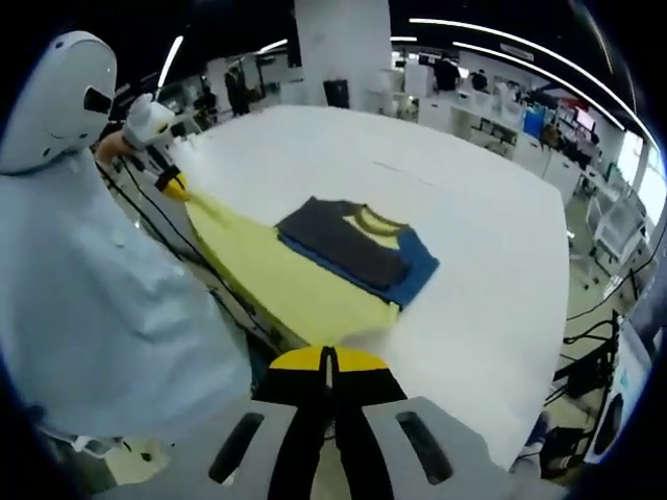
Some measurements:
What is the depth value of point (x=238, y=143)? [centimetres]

104.3

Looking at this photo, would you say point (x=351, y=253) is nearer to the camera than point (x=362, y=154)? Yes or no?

Yes.

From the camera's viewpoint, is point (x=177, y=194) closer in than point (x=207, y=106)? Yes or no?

Yes.

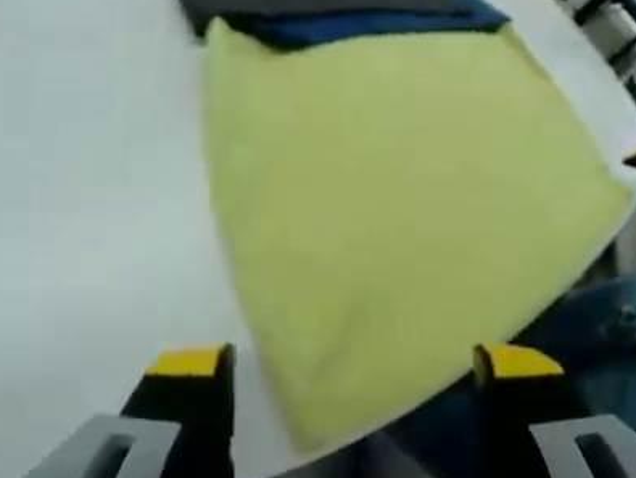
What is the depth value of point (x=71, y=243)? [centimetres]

13.0

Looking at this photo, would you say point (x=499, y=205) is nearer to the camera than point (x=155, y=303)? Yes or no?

No.

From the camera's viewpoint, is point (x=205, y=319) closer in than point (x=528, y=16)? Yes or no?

Yes.

